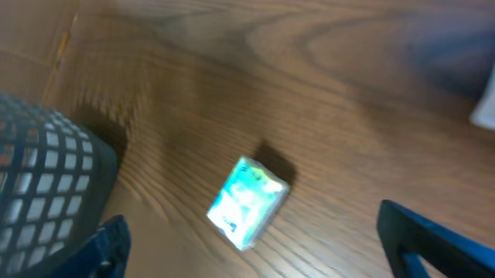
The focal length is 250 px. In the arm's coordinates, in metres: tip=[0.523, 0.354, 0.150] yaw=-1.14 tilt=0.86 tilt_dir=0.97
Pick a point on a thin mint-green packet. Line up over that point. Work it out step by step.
Thin mint-green packet: at (253, 191)
Spot straight below the gripper: (333, 219)
Gap right in the picture ~ -0.062 m
Gap up in the picture ~ 0.024 m
Picture right, in the arm's axes = (cos(yaw), sin(yaw)) = (cos(-1.14), sin(-1.14)) = (0.418, -0.909)
Picture up, in the arm's axes = (-sin(yaw), cos(yaw)) = (0.909, 0.418)
Move = gap right * picture right + gap up * picture up = -0.062 * (0.418, -0.909) + 0.024 * (0.909, 0.418) = (-0.004, 0.066) m
Goal = tip + move = (0.523, 0.354) + (-0.004, 0.066) = (0.519, 0.420) m
Length of the move = sqrt((-0.004)**2 + 0.066**2) = 0.066 m
Lined up before the move (within 0.02 m)? 0.066 >= 0.02, so no
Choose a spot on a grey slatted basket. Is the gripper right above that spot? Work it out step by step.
Grey slatted basket: at (57, 161)
Spot straight below the gripper: (333, 219)
Gap right in the picture ~ -0.319 m
Gap up in the picture ~ 0.064 m
Picture right, in the arm's axes = (cos(yaw), sin(yaw)) = (cos(-1.14), sin(-1.14)) = (0.418, -0.909)
Picture up, in the arm's axes = (-sin(yaw), cos(yaw)) = (0.909, 0.418)
Move = gap right * picture right + gap up * picture up = -0.319 * (0.418, -0.909) + 0.064 * (0.909, 0.418) = (-0.075, 0.317) m
Goal = tip + move = (0.523, 0.354) + (-0.075, 0.317) = (0.448, 0.671) m
Length of the move = sqrt((-0.075)**2 + 0.317**2) = 0.326 m
Lined up (within 0.02 m)? 0.326 >= 0.02, so no
